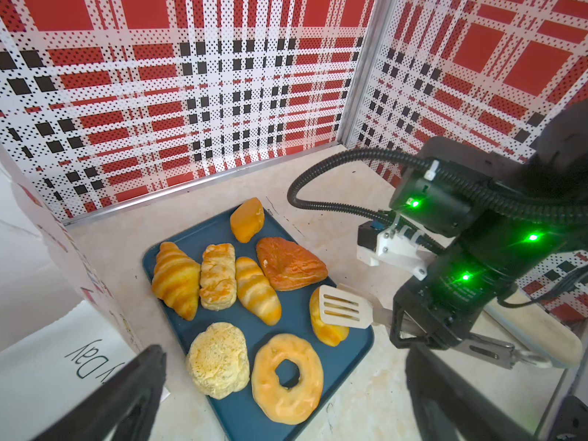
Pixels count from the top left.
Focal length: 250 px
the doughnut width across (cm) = 10.2
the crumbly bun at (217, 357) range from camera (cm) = 33.8
